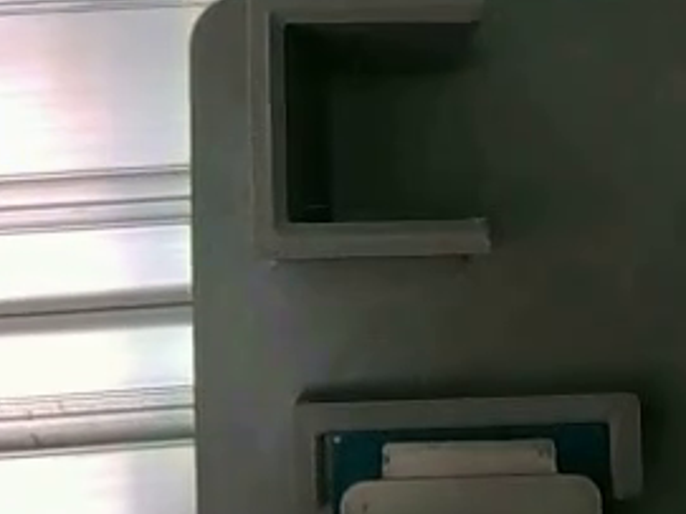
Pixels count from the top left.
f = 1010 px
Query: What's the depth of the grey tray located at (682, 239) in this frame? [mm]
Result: 176
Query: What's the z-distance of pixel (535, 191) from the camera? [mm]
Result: 177
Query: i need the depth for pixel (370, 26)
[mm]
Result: 145
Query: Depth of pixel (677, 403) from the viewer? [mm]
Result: 177
